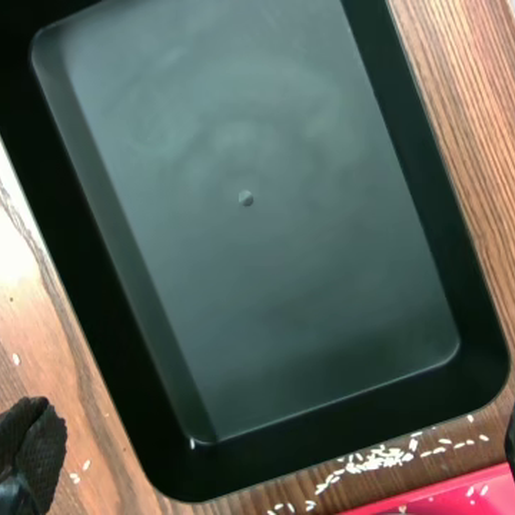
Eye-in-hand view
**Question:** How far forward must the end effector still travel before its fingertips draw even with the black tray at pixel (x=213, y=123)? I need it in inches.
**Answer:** 7.3 inches

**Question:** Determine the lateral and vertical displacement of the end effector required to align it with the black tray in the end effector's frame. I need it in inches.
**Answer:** left: 1.5 inches / up: 1.1 inches

